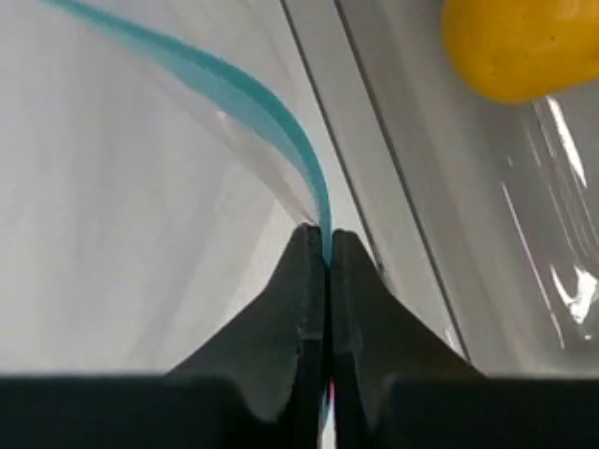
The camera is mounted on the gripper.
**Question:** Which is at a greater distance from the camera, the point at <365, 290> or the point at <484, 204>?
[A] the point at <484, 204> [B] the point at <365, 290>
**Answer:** [A]

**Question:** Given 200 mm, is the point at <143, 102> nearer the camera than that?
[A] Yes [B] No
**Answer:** [B]

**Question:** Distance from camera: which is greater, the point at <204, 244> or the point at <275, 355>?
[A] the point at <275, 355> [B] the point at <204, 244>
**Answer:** [B]

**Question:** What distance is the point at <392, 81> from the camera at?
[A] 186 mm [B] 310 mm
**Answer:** [B]

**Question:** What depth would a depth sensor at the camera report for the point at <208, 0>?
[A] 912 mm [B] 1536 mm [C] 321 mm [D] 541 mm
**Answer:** [C]

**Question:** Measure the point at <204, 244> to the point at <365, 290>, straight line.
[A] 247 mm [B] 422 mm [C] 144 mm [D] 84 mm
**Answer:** [A]

